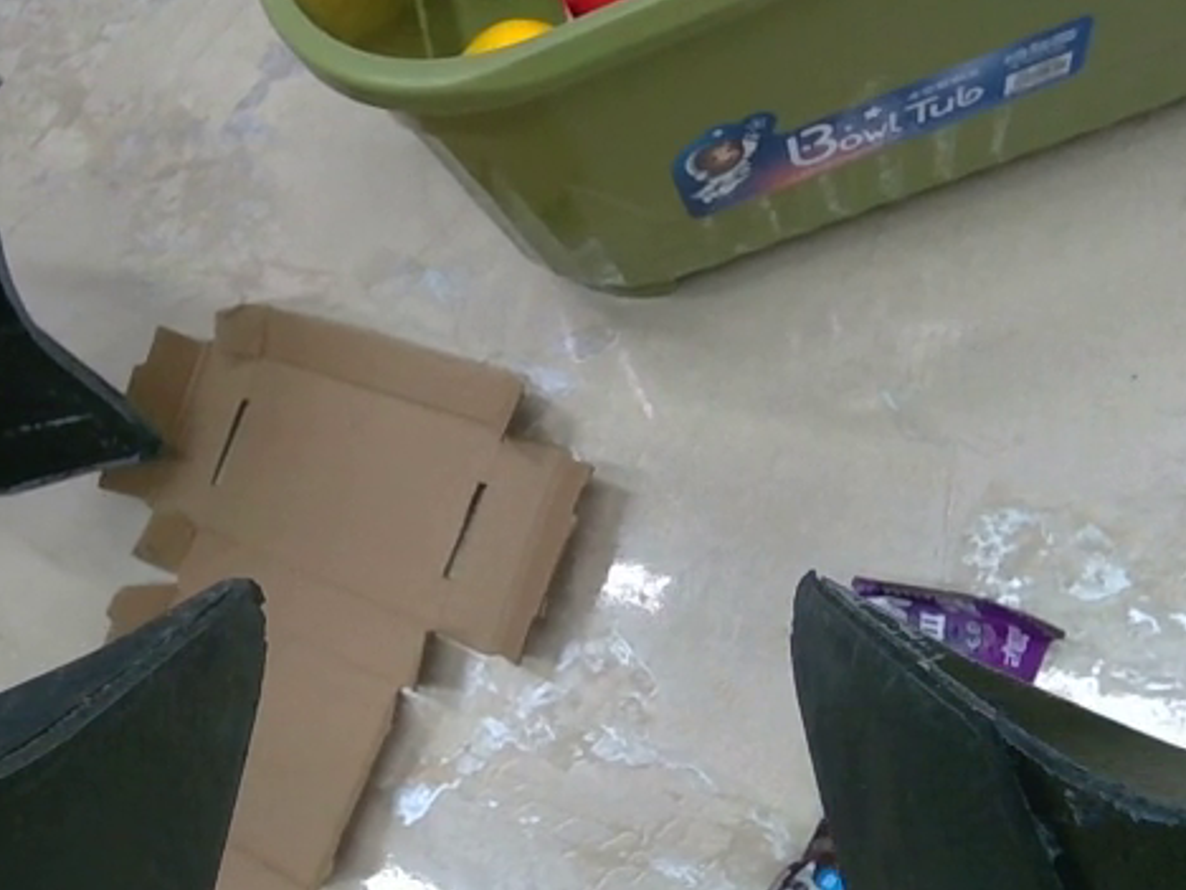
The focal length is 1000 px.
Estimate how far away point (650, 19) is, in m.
0.23
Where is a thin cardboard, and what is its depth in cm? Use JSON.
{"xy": [345, 470], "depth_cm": 41.7}
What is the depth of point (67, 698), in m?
0.10
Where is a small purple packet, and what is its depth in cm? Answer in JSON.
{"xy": [1004, 640], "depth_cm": 29.8}
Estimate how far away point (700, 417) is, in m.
0.37
